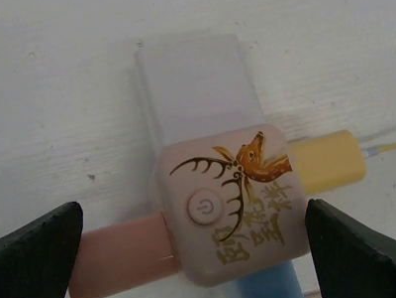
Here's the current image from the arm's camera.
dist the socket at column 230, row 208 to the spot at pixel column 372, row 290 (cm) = 7
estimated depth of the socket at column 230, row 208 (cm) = 15
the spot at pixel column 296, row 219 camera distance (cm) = 15
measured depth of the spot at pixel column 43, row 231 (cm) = 12
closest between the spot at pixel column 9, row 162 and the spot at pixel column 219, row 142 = spot at pixel column 219, row 142
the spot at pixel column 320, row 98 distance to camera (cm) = 22
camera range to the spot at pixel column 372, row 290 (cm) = 9
